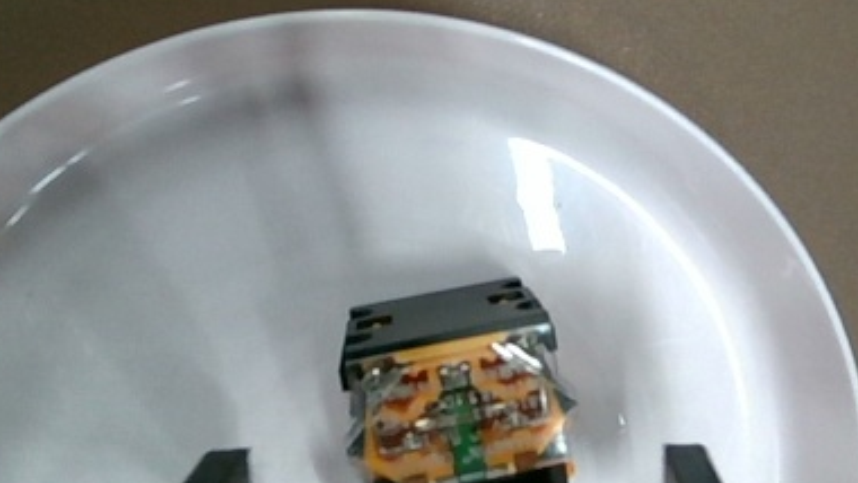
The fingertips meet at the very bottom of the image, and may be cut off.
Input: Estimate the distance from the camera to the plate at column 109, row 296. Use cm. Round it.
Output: 15 cm
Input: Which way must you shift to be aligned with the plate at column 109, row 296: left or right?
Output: left
